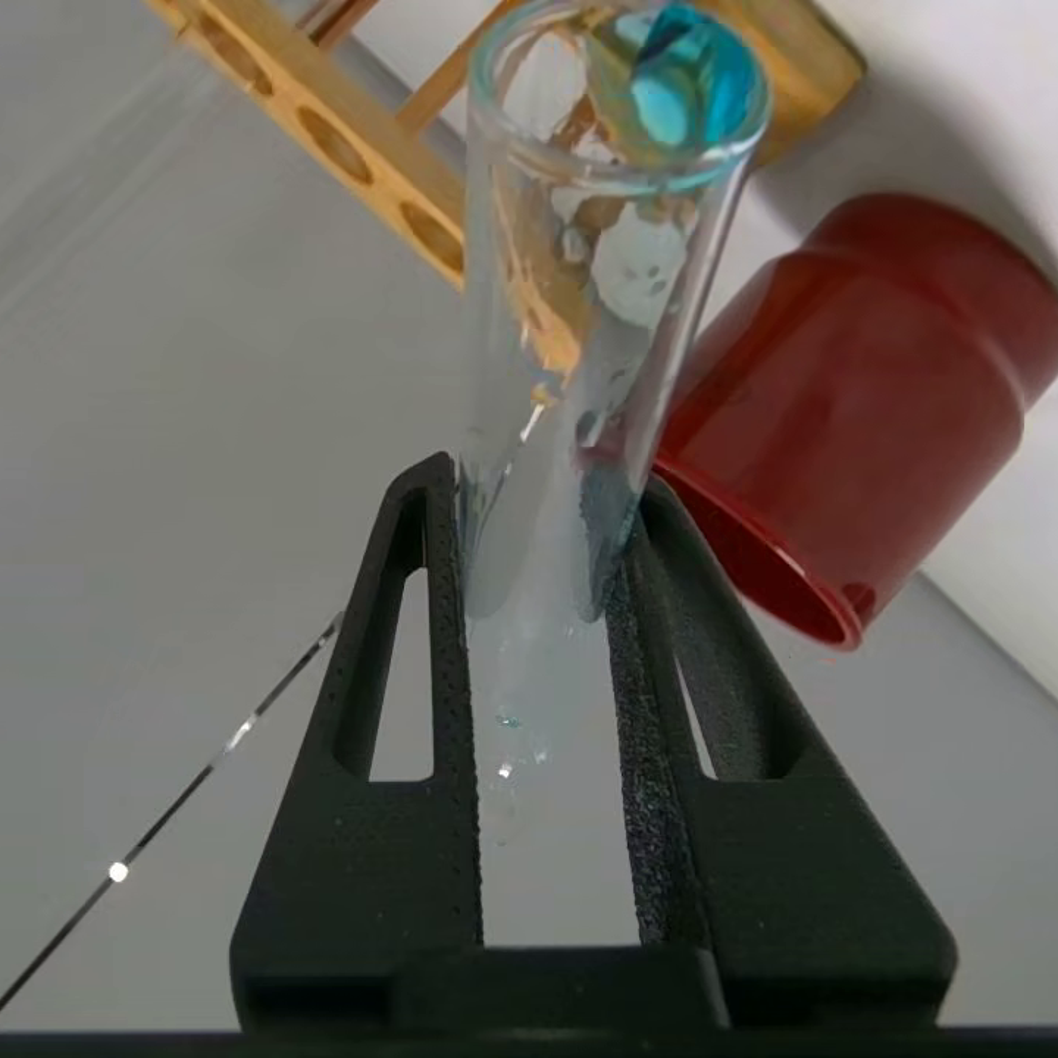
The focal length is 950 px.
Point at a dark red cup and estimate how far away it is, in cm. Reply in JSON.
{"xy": [875, 362], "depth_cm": 21.1}
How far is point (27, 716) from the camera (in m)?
0.421
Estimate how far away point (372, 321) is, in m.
0.421
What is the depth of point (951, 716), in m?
0.449
